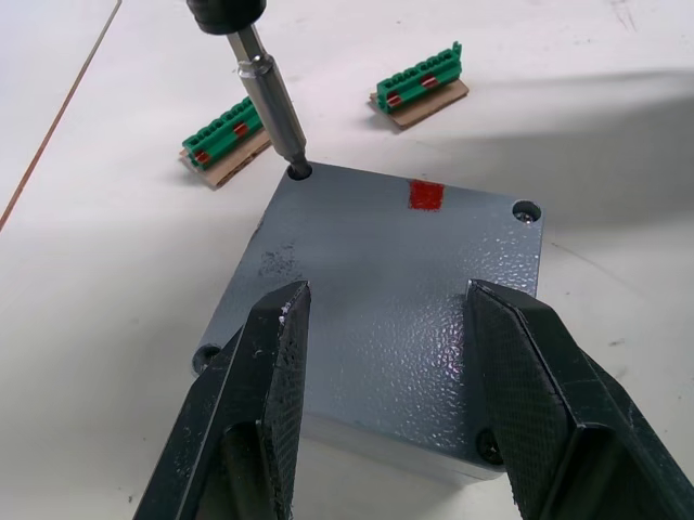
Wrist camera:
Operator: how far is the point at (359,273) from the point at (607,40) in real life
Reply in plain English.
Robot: About 22.7 cm apart.
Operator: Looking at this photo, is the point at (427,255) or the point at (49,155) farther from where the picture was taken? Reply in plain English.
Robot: That's the point at (49,155).
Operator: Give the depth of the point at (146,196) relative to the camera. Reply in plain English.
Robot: Roughly 20.7 cm.
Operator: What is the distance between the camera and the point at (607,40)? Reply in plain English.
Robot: Estimated at 23.6 cm.
